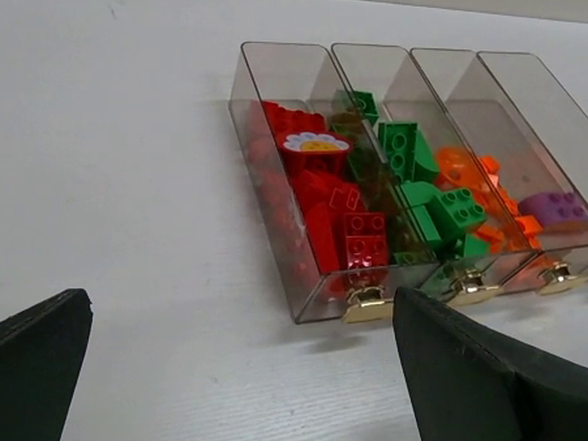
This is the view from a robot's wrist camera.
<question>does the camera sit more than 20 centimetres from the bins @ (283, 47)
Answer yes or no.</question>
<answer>Yes.</answer>
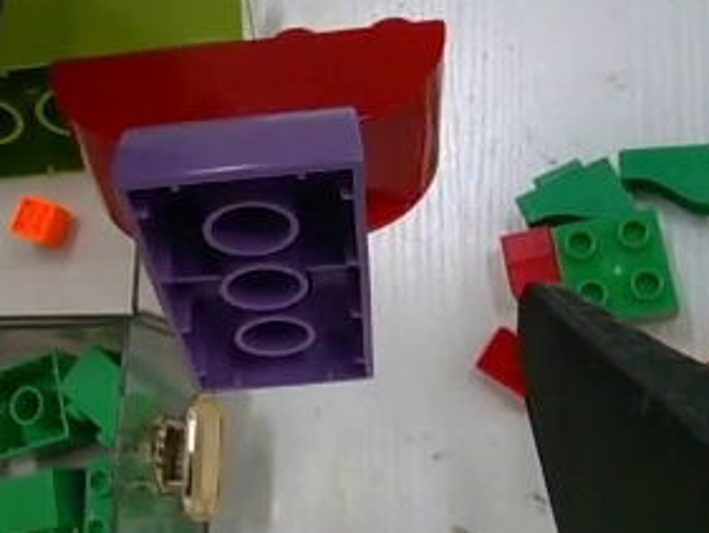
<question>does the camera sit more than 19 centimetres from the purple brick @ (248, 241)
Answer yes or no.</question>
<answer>No.</answer>
